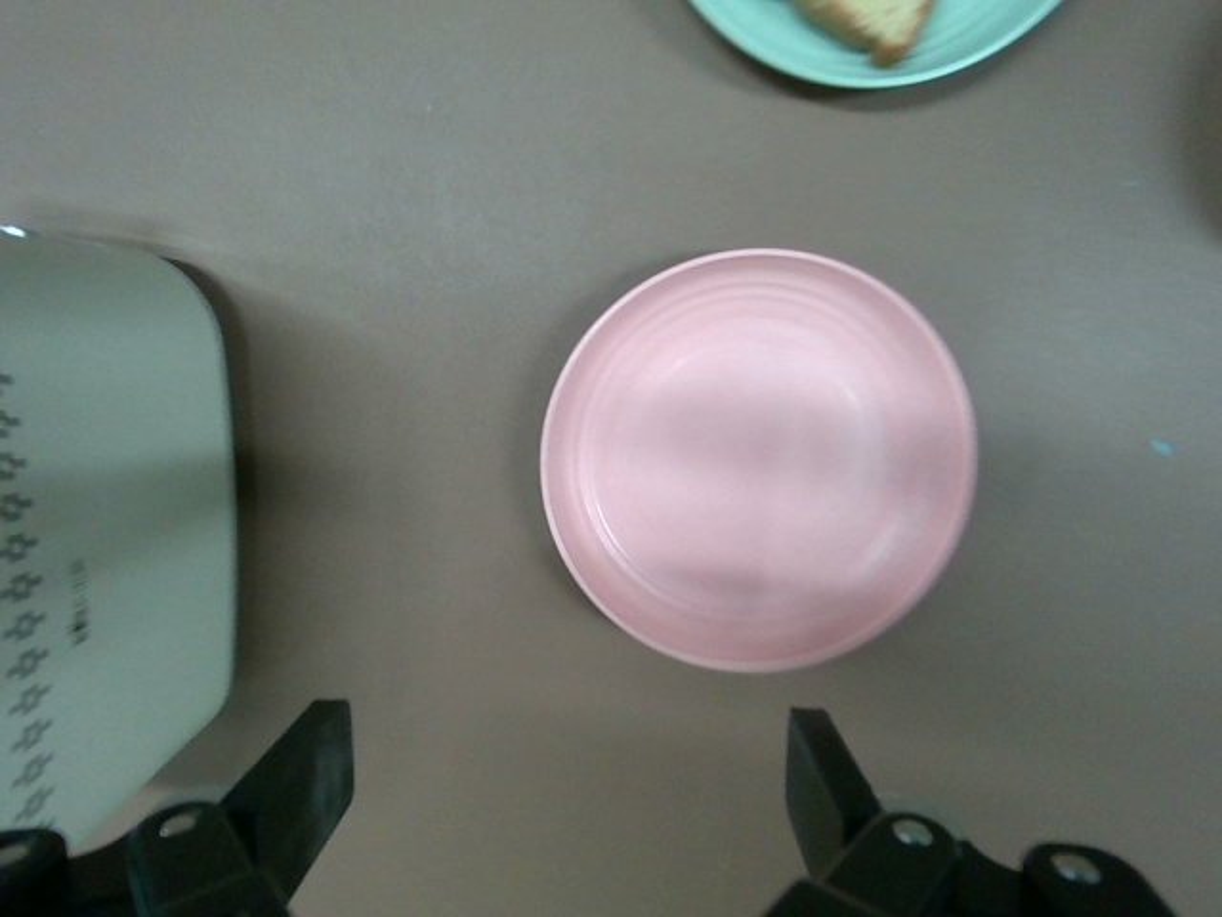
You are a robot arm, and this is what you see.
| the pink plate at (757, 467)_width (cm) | 20.1 |
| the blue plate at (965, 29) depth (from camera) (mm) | 307 |
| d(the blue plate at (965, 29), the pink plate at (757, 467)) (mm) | 206 |
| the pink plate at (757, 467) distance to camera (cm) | 36.0 |
